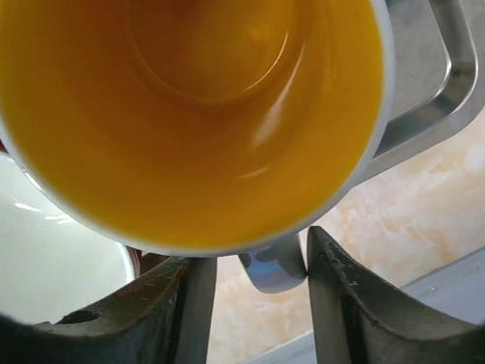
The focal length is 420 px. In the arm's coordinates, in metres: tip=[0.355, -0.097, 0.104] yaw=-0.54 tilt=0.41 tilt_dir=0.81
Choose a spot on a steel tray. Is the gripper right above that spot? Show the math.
Steel tray: pixel (442, 63)
Going straight down, the gripper lands at: (248, 146)
Offset right in the image ≈ 0.099 m
Offset up in the image ≈ 0.044 m
Image right, in the arm's axes = (cos(yaw), sin(yaw)) = (cos(-0.54), sin(-0.54)) = (0.858, -0.514)
Image up, in the arm's axes = (-sin(yaw), cos(yaw)) = (0.514, 0.858)
Move = offset right · image right + offset up · image up = 0.099 · (0.858, -0.514) + 0.044 · (0.514, 0.858) = (0.108, -0.013) m
Target = tip + move = (0.355, -0.097) + (0.108, -0.013) = (0.463, -0.110) m
Distance to move = √(0.108² + (-0.013)²) = 0.109 m
Lined up (within 0.02 m)? 0.109 ≥ 0.02, so no
